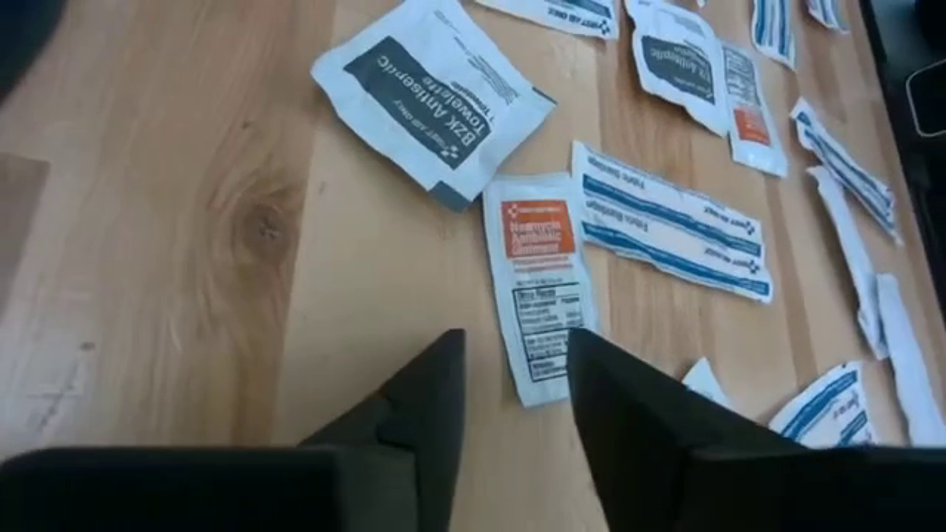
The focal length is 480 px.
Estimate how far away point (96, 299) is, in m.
0.08
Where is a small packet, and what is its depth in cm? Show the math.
Location: (432, 96)
Opposite edges: (368, 28), (500, 161)
Span in the image = √((500 - 368)² + (161 - 28)²) = 187 px
Actual span ≈ 4.8 cm
Distance = focal length × actual span / span in the image = 480 × 4.8 / 187 = 12.3 cm
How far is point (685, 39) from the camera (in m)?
0.19
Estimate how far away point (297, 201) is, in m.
0.10
